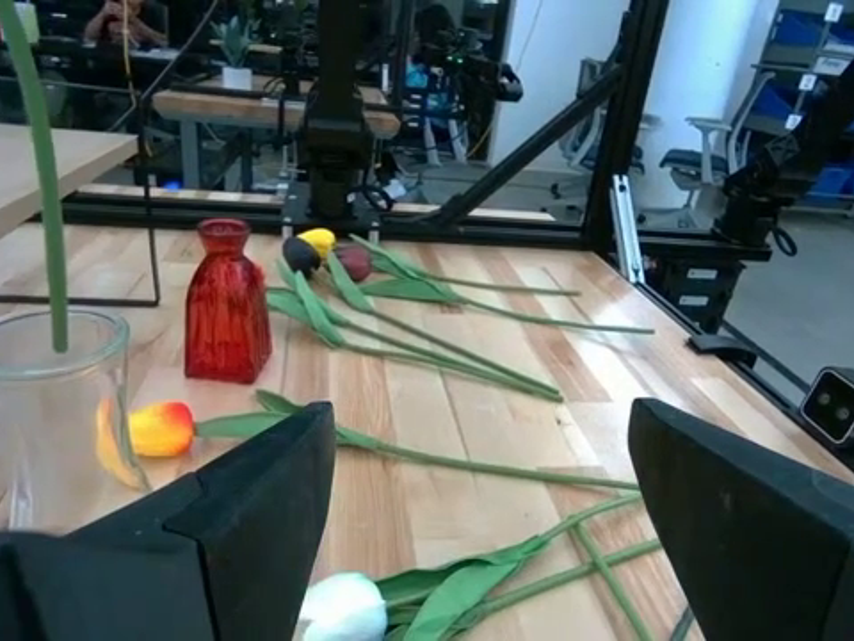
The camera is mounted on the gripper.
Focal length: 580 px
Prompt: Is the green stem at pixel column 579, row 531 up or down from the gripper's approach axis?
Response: For pointing at the green stem at pixel column 579, row 531, the required vertical shift in the tool frame is down.

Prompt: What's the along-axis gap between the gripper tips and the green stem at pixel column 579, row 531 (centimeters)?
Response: Moving straight along its axis, the tool tip reaches the level of the green stem at pixel column 579, row 531 after 17.7 cm.

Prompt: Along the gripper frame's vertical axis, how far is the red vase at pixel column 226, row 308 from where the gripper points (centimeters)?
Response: The up/down move of the end effector in its own frame that lines it up with the red vase at pixel column 226, row 308 is 7.3 cm down.

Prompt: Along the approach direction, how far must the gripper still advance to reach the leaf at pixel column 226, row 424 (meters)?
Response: The remaining forward travel before the fingers are even with the leaf at pixel column 226, row 424 is 0.232 m.

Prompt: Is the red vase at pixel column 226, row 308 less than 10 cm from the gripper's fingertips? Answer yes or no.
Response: No.

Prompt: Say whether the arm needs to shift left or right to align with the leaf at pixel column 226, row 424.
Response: Horizontally, the leaf at pixel column 226, row 424 is offset from the gripper to the left.

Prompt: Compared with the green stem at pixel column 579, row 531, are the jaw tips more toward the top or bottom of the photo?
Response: The jaw tips are closer to the top edge than the green stem at pixel column 579, row 531.

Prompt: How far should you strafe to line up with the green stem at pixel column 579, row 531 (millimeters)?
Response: The side-to-side move that centers the gripper on the green stem at pixel column 579, row 531 is 73 mm right.

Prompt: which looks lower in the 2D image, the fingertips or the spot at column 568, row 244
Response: In the 2D image, the fingertips appear lower than the spot at column 568, row 244.

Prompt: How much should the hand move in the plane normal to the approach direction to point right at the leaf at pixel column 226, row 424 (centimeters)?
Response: To line the gripper up with the leaf at pixel column 226, row 424 in its own frame, it should move 14.6 cm left and 13.2 cm down.

